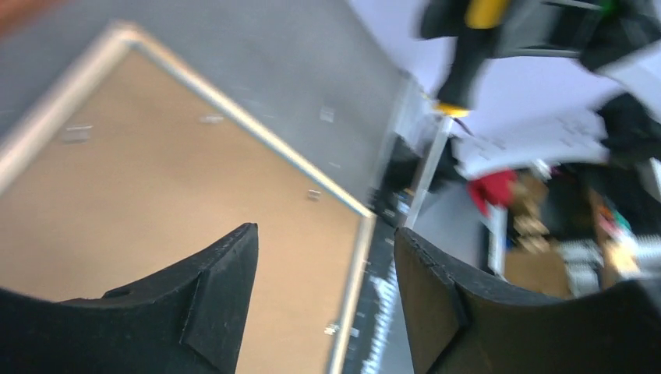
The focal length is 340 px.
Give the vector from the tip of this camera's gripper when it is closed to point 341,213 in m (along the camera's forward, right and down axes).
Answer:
(0.400, 0.021, 0.022)

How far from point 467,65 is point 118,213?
32.5 centimetres

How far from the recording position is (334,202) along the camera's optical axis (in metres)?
0.542

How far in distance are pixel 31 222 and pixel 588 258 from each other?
3136mm

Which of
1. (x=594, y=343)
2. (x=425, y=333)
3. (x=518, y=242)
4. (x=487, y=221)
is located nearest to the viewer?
(x=594, y=343)

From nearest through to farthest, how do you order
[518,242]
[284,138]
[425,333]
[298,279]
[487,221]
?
[425,333]
[298,279]
[284,138]
[487,221]
[518,242]

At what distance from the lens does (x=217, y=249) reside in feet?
0.354

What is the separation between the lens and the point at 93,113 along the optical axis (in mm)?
329

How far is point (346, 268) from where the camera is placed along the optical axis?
53.4cm

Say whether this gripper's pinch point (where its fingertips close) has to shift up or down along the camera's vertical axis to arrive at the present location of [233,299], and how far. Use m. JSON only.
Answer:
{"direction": "down", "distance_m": 0.018}

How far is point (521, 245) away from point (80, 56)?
3.342 metres

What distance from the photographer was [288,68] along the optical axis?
53.2cm

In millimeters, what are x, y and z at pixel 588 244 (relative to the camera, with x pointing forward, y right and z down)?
(2541, 1967, 420)

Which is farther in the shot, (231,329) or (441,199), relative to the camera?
(441,199)

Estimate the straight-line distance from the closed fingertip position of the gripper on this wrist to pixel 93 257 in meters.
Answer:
0.264

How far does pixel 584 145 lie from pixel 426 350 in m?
0.500

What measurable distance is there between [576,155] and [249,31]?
499mm

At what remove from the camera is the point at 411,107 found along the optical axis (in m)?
0.786

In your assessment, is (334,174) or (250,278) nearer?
(250,278)

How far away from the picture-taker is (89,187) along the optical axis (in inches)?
12.18

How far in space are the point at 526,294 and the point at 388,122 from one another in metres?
0.660

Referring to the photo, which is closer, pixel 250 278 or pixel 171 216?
pixel 250 278

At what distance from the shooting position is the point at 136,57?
14.47 inches

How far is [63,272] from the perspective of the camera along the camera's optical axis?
11.20 inches

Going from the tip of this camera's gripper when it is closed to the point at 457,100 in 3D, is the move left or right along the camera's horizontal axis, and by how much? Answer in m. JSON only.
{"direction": "right", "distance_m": 0.066}

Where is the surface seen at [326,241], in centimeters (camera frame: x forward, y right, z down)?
(51.4, -0.5, 7.9)

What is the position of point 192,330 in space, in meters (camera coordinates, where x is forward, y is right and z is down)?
(0.077, -0.032, 0.033)
